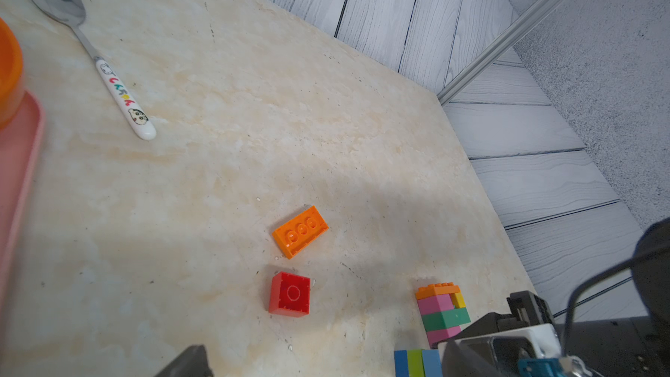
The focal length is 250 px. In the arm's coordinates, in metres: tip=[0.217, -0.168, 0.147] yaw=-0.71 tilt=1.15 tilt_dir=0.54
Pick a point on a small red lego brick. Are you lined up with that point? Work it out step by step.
Small red lego brick: at (289, 300)
Spot straight below the gripper: (218, 369)
Gap right in the picture ~ 0.047 m
Gap up in the picture ~ 0.050 m
Picture right, in the arm's axes = (cos(yaw), sin(yaw)) = (cos(-0.71), sin(-0.71)) = (0.758, -0.652)
Picture up, in the arm's axes = (-sin(yaw), cos(yaw)) = (0.652, 0.758)
Move = gap right * picture right + gap up * picture up = 0.047 * (0.758, -0.652) + 0.050 * (0.652, 0.758) = (0.068, 0.007) m
New position = tip + move = (0.217, -0.168) + (0.068, 0.007) = (0.285, -0.161) m
Length of the move = sqrt(0.068**2 + 0.007**2) = 0.068 m
Lined up (within 0.02 m)? 0.068 >= 0.02, so no
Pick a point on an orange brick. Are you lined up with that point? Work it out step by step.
Orange brick: at (294, 235)
Spot straight below the gripper: (218, 369)
Gap right in the picture ~ 0.053 m
Gap up in the picture ~ 0.115 m
Picture right, in the arm's axes = (cos(yaw), sin(yaw)) = (cos(-0.71), sin(-0.71)) = (0.758, -0.652)
Picture up, in the arm's axes = (-sin(yaw), cos(yaw)) = (0.652, 0.758)
Move = gap right * picture right + gap up * picture up = 0.053 * (0.758, -0.652) + 0.115 * (0.652, 0.758) = (0.115, 0.053) m
New position = tip + move = (0.217, -0.168) + (0.115, 0.053) = (0.332, -0.115) m
Length of the move = sqrt(0.115**2 + 0.053**2) = 0.127 m
Lined up (within 0.02 m)? 0.127 >= 0.02, so no
